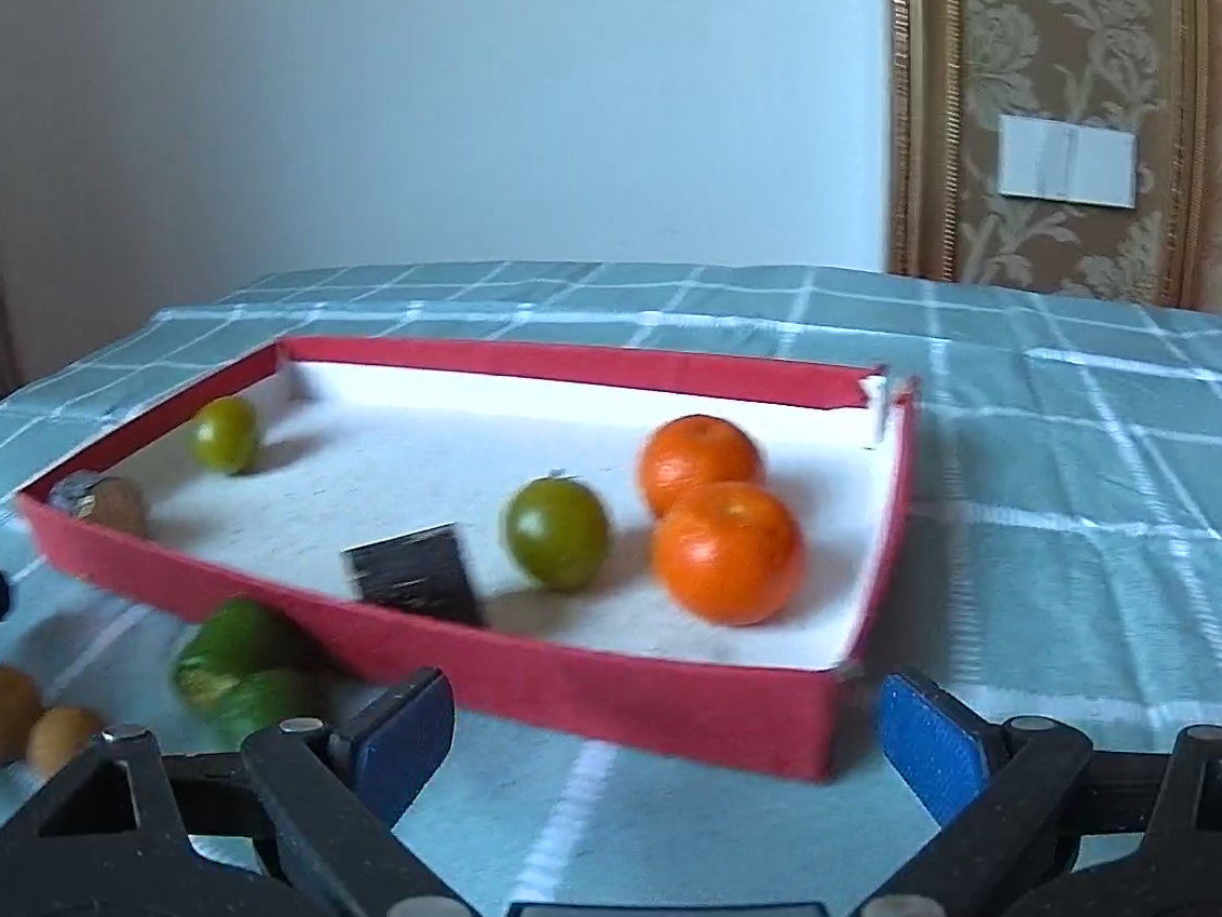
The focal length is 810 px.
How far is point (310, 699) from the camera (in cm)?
18.0
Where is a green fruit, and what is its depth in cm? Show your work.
Position in the image: (553, 524)
Edge pixels: (512, 500), (603, 561)
Size in the image = √((603 − 512)² + (561 − 500)²) = 110 px
Physical size ≈ 3.4 cm
Depth = focal length × physical size / size in the image = 810 × 3.4 / 110 = 25.0 cm
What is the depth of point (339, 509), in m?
0.301
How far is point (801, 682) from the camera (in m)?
0.168
